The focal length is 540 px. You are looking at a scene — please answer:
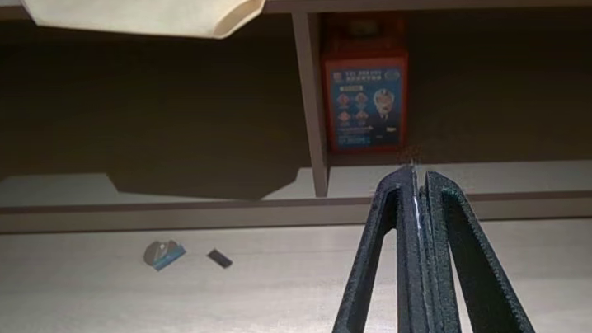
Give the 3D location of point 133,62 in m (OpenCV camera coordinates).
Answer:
(-0.333, -0.215, 1.197)

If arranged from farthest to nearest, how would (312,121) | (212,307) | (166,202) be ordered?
(166,202) > (212,307) > (312,121)

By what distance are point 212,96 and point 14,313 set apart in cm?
51.3

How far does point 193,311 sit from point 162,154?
305 mm

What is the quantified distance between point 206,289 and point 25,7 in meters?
0.456

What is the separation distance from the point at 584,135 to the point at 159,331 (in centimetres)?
79.0

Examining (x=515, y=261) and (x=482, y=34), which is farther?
(x=482, y=34)

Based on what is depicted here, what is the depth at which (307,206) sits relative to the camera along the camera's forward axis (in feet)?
2.935

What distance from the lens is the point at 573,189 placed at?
0.843 metres

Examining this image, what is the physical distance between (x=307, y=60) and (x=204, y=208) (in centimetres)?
33.7

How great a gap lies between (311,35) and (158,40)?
63.7 cm

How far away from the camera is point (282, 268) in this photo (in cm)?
87.5

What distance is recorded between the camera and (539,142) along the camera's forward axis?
3.018 ft

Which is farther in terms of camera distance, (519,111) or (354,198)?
(519,111)

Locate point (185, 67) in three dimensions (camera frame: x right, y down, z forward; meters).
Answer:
(-0.223, -0.203, 1.172)

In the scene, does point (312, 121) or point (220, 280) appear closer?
point (312, 121)

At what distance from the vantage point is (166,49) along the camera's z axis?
1.217 m

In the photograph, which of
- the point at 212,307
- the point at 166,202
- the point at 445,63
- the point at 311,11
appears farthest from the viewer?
the point at 445,63

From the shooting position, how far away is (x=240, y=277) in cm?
87.6

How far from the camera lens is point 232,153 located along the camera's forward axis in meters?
0.998

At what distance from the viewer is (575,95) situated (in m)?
0.981

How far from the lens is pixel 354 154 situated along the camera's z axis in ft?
3.124

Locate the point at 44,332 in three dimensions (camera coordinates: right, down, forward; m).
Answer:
(-0.380, 0.255, 0.859)
